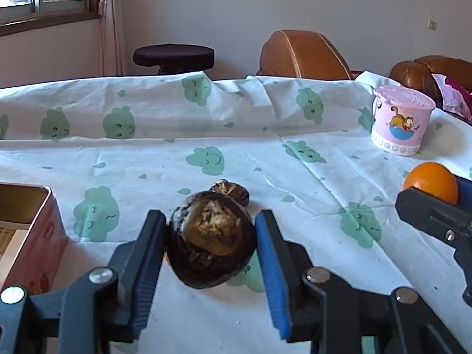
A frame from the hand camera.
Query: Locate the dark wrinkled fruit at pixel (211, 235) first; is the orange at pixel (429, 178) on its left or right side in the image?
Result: right
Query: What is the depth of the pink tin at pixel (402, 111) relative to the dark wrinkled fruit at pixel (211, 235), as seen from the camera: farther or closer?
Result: farther
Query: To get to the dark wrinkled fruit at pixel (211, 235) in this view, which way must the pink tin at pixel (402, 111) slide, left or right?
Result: left
